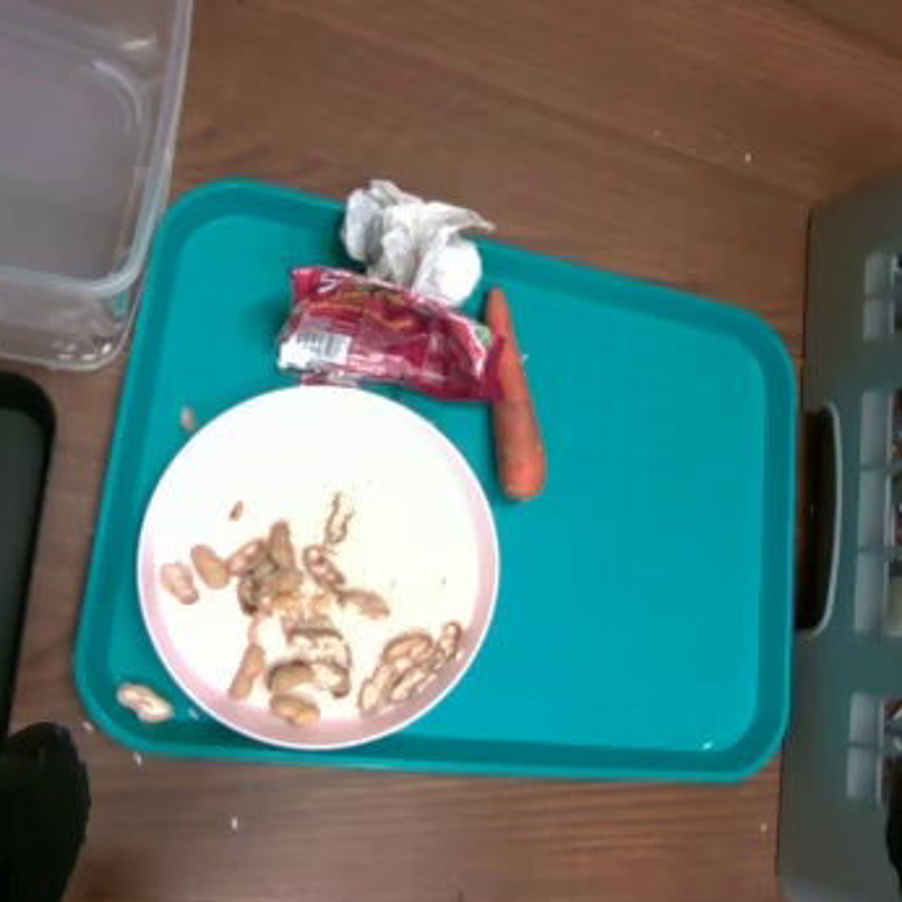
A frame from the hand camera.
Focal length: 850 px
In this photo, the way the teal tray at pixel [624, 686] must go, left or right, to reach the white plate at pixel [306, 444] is left.
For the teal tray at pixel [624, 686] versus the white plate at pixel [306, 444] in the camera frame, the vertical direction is down.
